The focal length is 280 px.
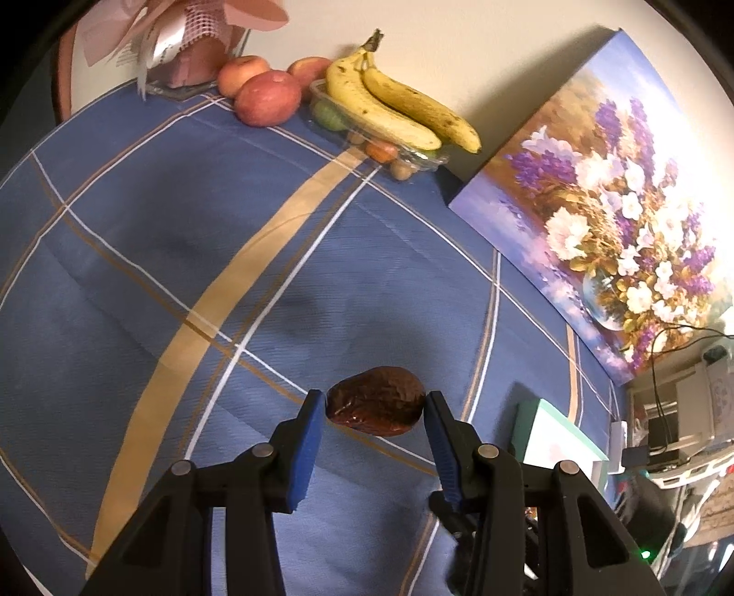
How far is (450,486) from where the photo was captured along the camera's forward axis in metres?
0.069

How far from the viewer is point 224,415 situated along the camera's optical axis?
155 millimetres

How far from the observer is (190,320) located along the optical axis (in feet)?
0.534

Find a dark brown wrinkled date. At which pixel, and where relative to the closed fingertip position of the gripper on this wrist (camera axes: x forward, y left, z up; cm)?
[375, 407], offset (-2.2, -0.2, 0.1)

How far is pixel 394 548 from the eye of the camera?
16.8 centimetres

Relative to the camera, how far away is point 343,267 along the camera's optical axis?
23.2cm

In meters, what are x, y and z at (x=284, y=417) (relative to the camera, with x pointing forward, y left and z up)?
(0.173, 0.057, -0.063)

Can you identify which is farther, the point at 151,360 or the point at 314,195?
the point at 314,195

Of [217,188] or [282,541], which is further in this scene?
[217,188]

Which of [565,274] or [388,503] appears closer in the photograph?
[388,503]

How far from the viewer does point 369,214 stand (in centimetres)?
26.7

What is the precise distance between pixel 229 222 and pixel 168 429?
0.532 ft

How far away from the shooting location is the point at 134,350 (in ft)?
0.450

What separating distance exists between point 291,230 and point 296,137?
14.3cm

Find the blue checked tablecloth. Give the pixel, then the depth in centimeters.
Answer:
(183, 239), 17.6 centimeters

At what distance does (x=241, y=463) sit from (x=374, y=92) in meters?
0.378

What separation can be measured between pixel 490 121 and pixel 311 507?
1.573 ft

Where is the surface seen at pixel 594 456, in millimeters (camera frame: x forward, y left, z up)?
(318, -373, -223)

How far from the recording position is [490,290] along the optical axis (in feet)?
1.026

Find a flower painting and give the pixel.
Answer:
[610,206]
